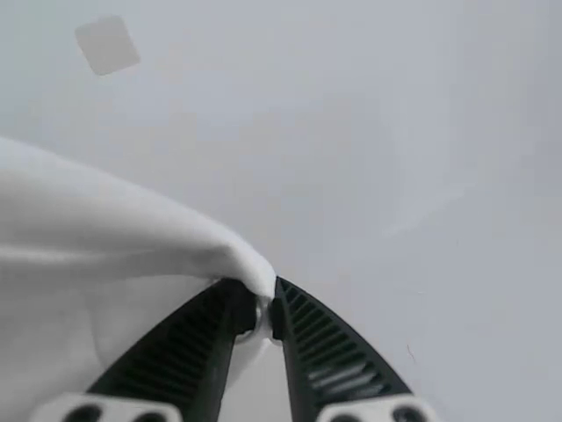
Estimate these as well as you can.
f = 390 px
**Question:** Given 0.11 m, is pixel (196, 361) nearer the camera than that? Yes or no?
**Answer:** Yes

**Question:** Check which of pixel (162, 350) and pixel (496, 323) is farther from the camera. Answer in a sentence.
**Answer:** Pixel (496, 323) is the more distant one.

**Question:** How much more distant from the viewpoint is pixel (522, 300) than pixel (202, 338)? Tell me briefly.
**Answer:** By about 0.258 m.

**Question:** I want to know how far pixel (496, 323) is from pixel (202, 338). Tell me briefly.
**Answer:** Just about 0.338 m.

